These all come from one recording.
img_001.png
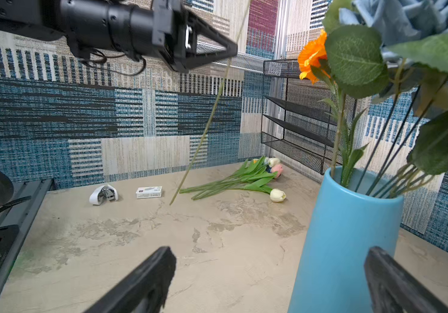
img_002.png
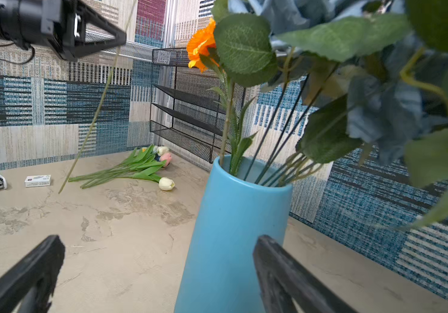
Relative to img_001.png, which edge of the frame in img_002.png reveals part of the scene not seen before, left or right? right
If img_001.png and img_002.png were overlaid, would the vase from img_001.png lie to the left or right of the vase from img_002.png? right
